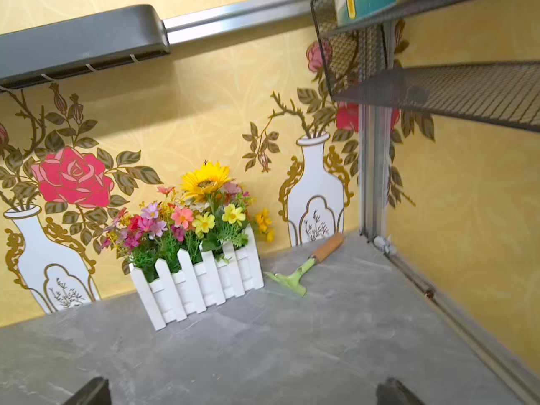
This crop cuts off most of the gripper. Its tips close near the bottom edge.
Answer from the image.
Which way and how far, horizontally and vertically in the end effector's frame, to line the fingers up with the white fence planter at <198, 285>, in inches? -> Left: 2.6 inches and down: 7.8 inches.
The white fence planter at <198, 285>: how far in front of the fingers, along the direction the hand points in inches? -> 12.7 inches.
